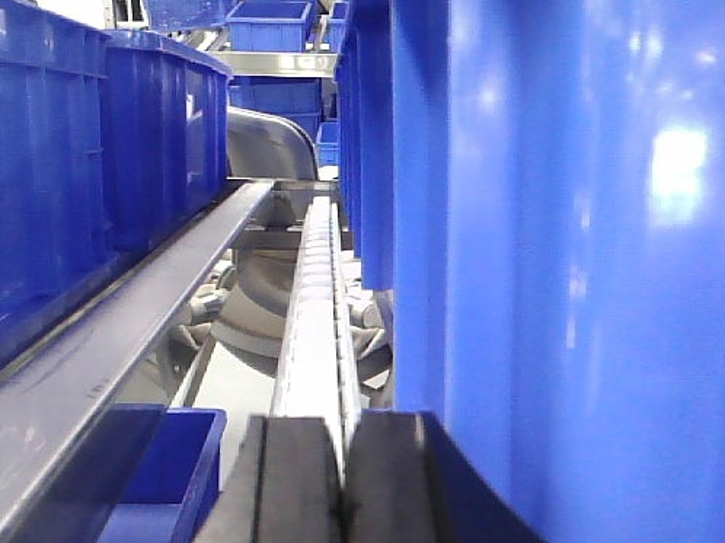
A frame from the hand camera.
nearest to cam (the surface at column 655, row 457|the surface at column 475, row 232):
the surface at column 655, row 457
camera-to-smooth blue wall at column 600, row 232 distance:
161 mm
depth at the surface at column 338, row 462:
97 mm
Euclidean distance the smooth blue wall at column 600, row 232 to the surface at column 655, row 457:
51 mm
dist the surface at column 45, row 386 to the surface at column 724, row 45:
278 mm
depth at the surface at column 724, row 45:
135 mm
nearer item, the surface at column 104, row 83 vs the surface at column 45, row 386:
the surface at column 45, row 386
